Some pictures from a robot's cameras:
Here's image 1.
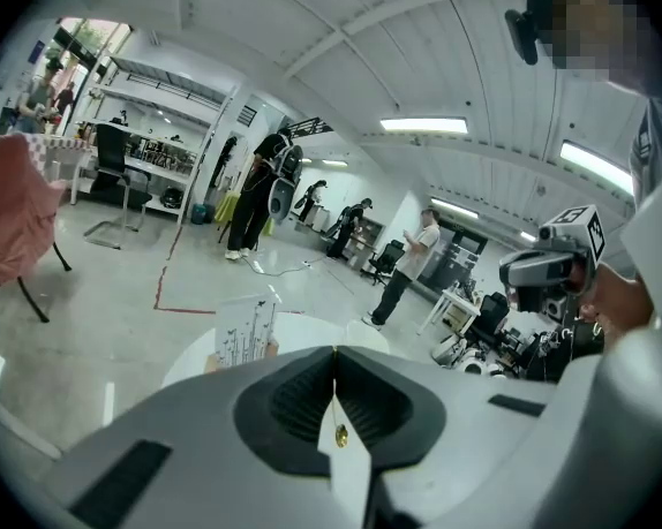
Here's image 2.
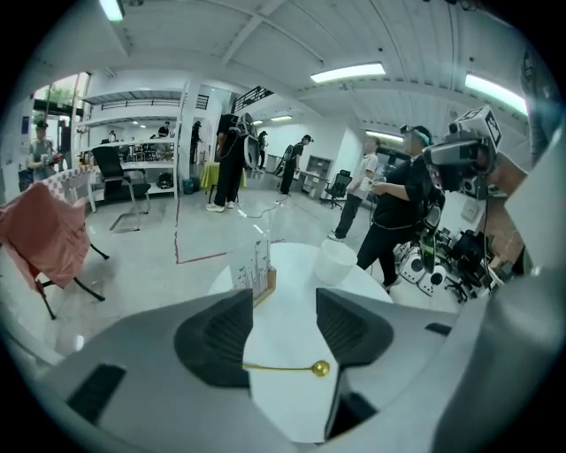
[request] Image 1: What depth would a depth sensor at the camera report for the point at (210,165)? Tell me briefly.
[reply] It's 2.11 m away.
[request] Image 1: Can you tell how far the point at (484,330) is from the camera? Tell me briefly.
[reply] The depth is 2.21 m.
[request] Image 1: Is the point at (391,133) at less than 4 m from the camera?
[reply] Yes
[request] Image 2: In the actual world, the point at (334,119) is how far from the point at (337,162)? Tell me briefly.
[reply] Roughly 1.32 m in a straight line.
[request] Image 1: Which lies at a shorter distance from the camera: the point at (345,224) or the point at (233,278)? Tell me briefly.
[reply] the point at (233,278)
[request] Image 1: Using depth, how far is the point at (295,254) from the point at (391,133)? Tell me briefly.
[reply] Close to 2.89 m.
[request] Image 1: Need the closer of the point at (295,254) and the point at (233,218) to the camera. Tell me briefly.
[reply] the point at (233,218)
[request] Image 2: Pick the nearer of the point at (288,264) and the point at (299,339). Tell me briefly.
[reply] The point at (299,339) is closer to the camera.
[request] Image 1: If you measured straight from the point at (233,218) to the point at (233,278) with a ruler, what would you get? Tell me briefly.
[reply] Estimated: 0.68 m.
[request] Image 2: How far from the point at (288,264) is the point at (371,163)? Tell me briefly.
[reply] Best guess: 1.72 m.
